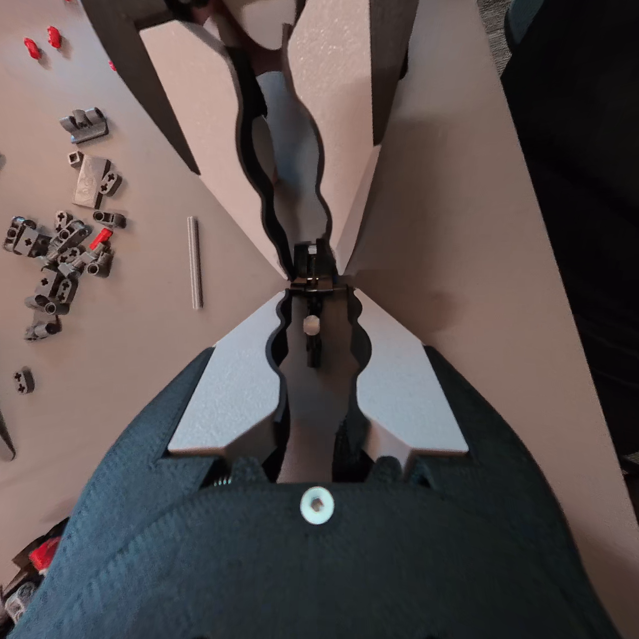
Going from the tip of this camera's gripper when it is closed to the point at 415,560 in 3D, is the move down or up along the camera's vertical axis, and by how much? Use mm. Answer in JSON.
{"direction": "down", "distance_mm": 54}

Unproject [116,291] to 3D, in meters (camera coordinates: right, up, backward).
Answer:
(-0.126, 0.017, -0.167)

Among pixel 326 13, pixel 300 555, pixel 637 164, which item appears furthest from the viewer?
pixel 637 164

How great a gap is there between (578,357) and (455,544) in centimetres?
15.5

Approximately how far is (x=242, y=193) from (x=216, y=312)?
0.076m

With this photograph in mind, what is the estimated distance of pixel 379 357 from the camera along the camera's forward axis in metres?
0.088

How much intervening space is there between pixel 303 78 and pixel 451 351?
0.458 ft

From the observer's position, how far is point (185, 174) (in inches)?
6.56

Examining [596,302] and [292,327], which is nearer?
[292,327]

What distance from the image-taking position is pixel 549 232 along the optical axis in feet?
0.602

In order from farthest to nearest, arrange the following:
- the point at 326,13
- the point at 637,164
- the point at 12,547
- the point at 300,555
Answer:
the point at 12,547
the point at 637,164
the point at 326,13
the point at 300,555

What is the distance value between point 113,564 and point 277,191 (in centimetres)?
16.7

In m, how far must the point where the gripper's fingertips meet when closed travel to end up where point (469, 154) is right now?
0.116

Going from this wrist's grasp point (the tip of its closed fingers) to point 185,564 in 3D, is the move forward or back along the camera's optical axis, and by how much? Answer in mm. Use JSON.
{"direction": "back", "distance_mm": 109}

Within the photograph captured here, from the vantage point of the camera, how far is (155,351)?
164mm

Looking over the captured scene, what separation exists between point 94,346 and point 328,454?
15.8 centimetres

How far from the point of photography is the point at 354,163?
10.1 centimetres

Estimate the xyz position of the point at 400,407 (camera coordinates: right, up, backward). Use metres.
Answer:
(0.022, -0.024, -0.072)

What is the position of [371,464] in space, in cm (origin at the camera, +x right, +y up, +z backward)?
(2.9, -8.1, -15.0)

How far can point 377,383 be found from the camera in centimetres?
7.9

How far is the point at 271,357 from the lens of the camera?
9.0 cm

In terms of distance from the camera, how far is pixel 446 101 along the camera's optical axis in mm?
155

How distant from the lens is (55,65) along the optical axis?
176 millimetres

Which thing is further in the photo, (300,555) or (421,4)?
(421,4)

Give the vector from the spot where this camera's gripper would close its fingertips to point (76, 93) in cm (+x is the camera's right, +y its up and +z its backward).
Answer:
(-15.8, 13.2, -2.3)

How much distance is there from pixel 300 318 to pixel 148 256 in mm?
102

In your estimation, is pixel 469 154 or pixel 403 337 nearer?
pixel 403 337
